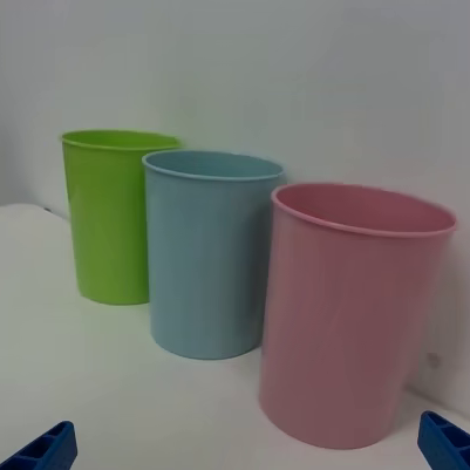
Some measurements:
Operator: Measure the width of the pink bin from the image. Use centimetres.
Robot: 14.2 cm.
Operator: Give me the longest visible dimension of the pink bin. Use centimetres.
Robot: 26.4 cm.
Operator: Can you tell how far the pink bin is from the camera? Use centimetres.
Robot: 37.0 cm.
